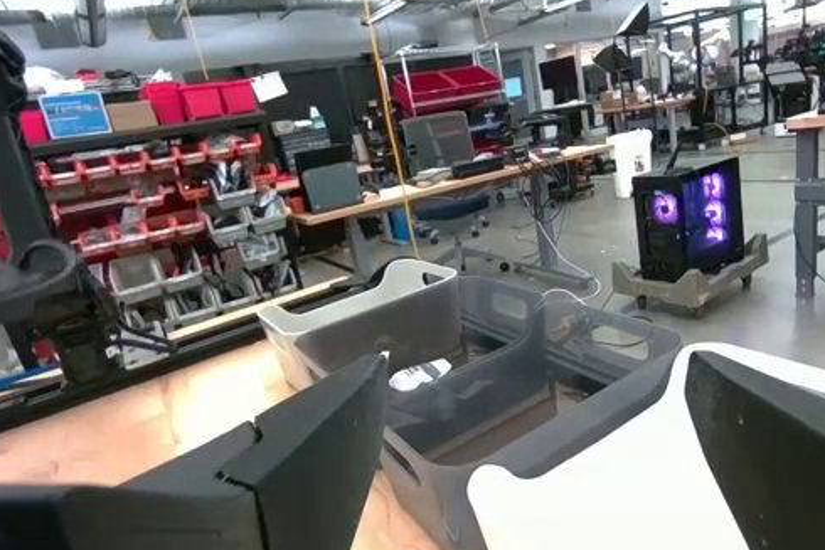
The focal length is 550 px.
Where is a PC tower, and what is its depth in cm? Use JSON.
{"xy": [687, 199], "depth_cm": 223.9}
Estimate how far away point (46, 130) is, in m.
1.51
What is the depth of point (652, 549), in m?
0.24
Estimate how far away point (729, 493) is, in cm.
9.0
